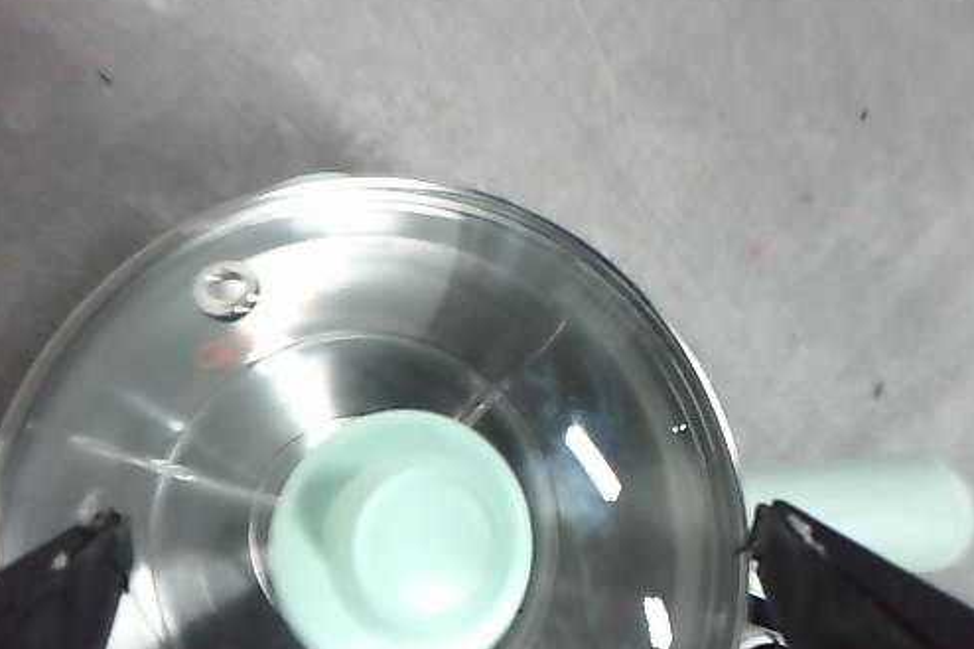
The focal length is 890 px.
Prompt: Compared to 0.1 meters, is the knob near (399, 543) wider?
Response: no

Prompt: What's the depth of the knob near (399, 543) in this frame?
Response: 144 millimeters

